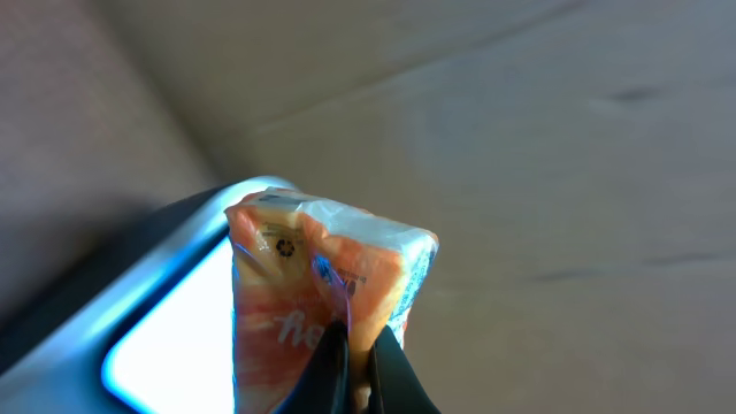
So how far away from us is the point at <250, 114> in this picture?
About 22 cm
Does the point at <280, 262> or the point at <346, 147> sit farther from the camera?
The point at <346, 147>
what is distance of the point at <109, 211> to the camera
About 18 cm
